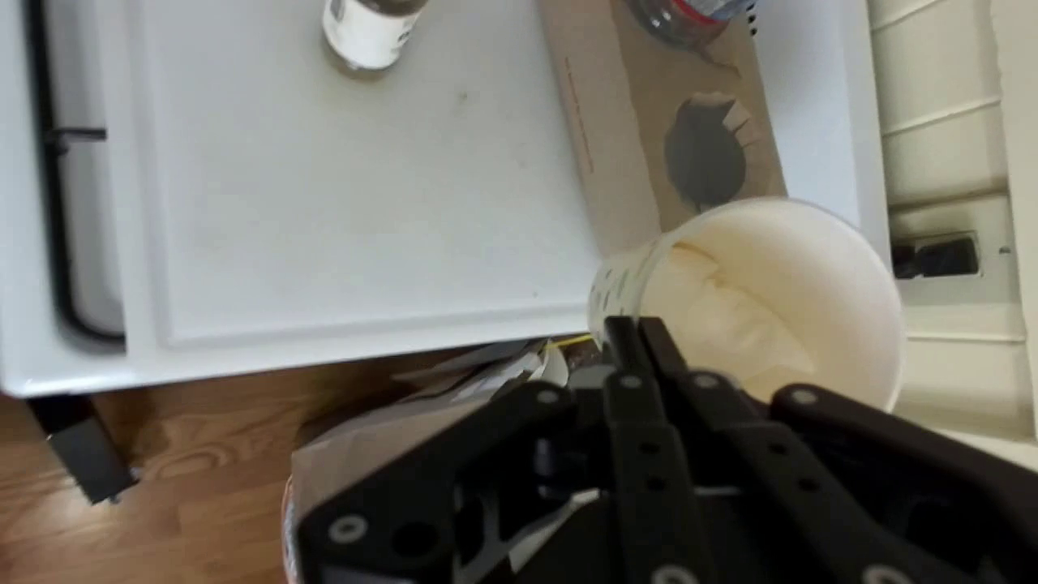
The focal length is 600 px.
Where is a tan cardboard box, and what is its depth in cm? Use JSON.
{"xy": [665, 102], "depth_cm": 34.7}
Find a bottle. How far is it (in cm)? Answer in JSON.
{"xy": [366, 25], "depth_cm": 28.7}
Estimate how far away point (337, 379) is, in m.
1.201
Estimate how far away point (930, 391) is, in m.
0.466
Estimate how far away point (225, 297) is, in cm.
32.4
